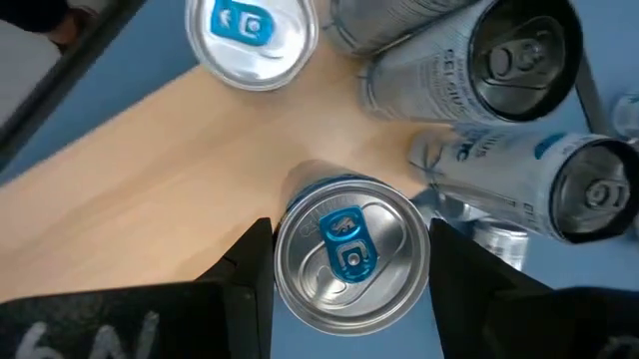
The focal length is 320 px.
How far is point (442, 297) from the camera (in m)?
0.088
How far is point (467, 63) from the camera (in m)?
0.126
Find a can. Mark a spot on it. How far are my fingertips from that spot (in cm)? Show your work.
Where the fingertips would meet: pixel (355, 234), depth ≈ 10.9 cm
Can: pixel (353, 243), depth ≈ 10.2 cm
Forward = object depth - fingertip depth = 10.2 - 10.9 = -0.7 cm
Right of the fingertips ≈ -0.1 cm
Down from the fingertips ≈ 0.2 cm
Total distance = sqrt(forward^2 + right^2 + down^2) = sqrt((-0.7)^2 + (-0.1)^2 + 0.2^2) = 0.7 cm
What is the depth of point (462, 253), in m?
0.079
